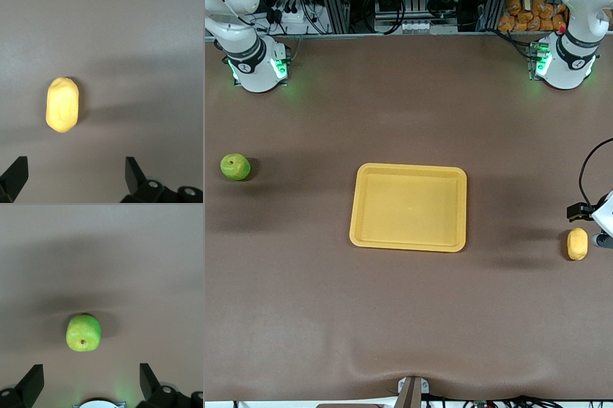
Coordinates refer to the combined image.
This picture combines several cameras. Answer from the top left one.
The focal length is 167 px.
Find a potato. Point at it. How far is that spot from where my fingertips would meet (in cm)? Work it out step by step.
Where the fingertips would meet: at (77, 167), depth ≈ 16.4 cm
Potato: at (62, 105), depth ≈ 25.2 cm
Forward = object depth − fingertip depth = 25.2 − 16.4 = 8.8 cm
Right of the fingertips ≈ -2.7 cm
Down from the fingertips ≈ -6.1 cm
Distance = √(forward² + right² + down²) = √(8.8² + (-2.7)² + (-6.1)²) = 11.0 cm
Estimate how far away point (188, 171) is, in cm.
32.3
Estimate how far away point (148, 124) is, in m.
0.30
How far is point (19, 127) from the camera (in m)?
0.30
